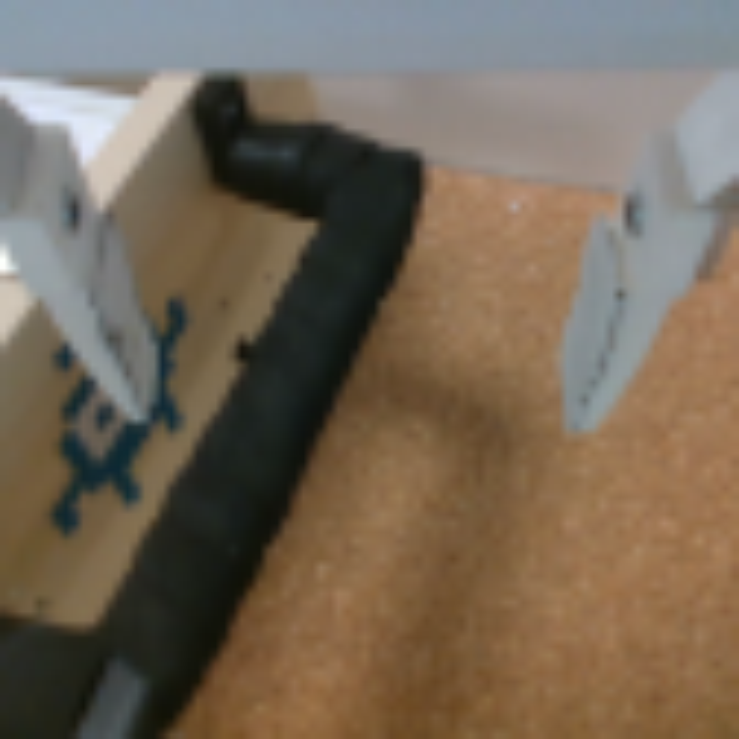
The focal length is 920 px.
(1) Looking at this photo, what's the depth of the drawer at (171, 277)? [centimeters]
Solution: 31.0 cm.
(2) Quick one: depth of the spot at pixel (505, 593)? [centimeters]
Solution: 36.5 cm.
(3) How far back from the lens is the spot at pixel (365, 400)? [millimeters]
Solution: 416 mm.
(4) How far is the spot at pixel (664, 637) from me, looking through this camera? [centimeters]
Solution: 34.4 cm.
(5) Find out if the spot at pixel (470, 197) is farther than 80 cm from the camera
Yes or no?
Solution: No.
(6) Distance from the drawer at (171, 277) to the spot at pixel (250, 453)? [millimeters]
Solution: 103 mm.
